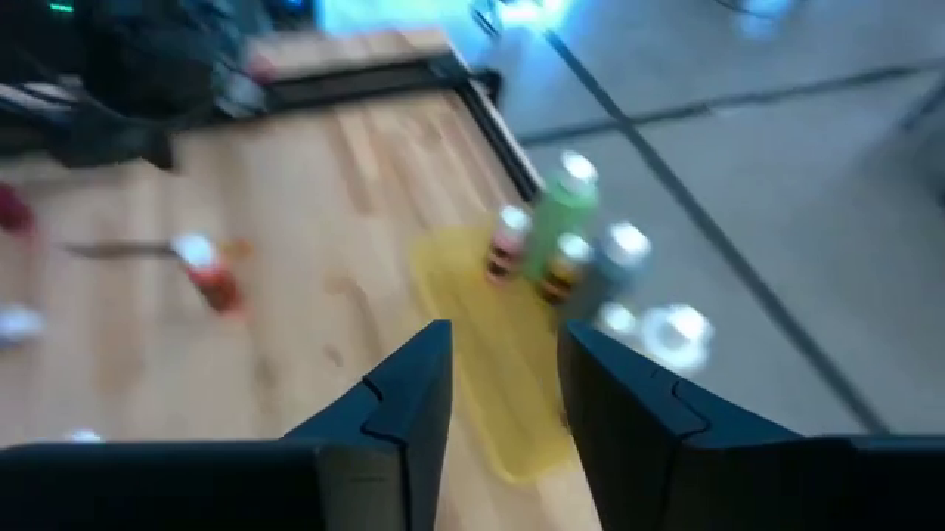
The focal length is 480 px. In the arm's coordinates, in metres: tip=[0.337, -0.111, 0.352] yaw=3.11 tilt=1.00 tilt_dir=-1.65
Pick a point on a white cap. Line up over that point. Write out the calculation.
White cap: at (579, 179)
Spot straight below the gripper: below the image
Gap right in the image ≈ 0.102 m
Gap up in the image ≈ 0.266 m
Image right, in the arm's axes = (cos(yaw), sin(yaw)) = (cos(3.11), sin(3.11)) = (-1.000, 0.032)
Image up, in the arm's axes = (-sin(yaw), cos(yaw)) = (-0.032, -1.000)
Move = gap right × image right + gap up × image up = 0.102 × (-1.000, 0.032) + 0.266 × (-0.032, -1.000) = (-0.111, -0.263) m
Target = tip + move = (0.337, -0.111) + (-0.111, -0.263) = (0.226, -0.374) m
Distance to move = √((-0.111)² + (-0.263)²) = 0.285 m
Already lined up (within 0.02 m)? 0.285 ≥ 0.02, so no
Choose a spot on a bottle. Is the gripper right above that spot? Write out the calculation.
Bottle: at (566, 207)
Spot straight below the gripper: below the image
Gap right in the image ≈ 0.095 m
Gap up in the image ≈ 0.257 m
Image right, in the arm's axes = (cos(yaw), sin(yaw)) = (cos(3.11), sin(3.11)) = (-1.000, 0.032)
Image up, in the arm's axes = (-sin(yaw), cos(yaw)) = (-0.032, -1.000)
Move = gap right × image right + gap up × image up = 0.095 × (-1.000, 0.032) + 0.257 × (-0.032, -1.000) = (-0.103, -0.254) m
Target = tip + move = (0.337, -0.111) + (-0.103, -0.254) = (0.234, -0.365) m
Distance to move = √((-0.103)² + (-0.254)²) = 0.274 m
Lined up (within 0.02 m)? 0.274 ≥ 0.02, so no
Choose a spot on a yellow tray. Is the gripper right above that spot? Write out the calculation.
Yellow tray: at (504, 319)
Spot straight below the gripper: below the image
Gap right in the image ≈ 0.052 m
Gap up in the image ≈ 0.211 m
Image right, in the arm's axes = (cos(yaw), sin(yaw)) = (cos(3.11), sin(3.11)) = (-1.000, 0.032)
Image up, in the arm's axes = (-sin(yaw), cos(yaw)) = (-0.032, -1.000)
Move = gap right × image right + gap up × image up = 0.052 × (-1.000, 0.032) + 0.211 × (-0.032, -1.000) = (-0.059, -0.209) m
Target = tip + move = (0.337, -0.111) + (-0.059, -0.209) = (0.278, -0.320) m
Distance to move = √((-0.059)² + (-0.209)²) = 0.217 m
Lined up (within 0.02 m)? 0.217 ≥ 0.02, so no
